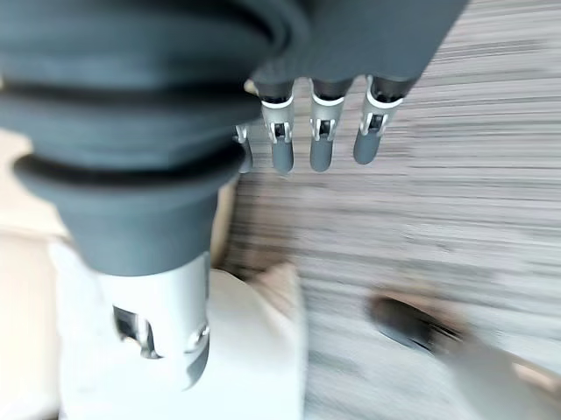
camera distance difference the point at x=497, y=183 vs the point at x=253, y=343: 4.3 inches.
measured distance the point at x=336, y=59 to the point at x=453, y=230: 22.1 inches.
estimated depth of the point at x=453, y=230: 20.2 inches.
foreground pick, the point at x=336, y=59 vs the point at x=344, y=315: The point at x=336, y=59.
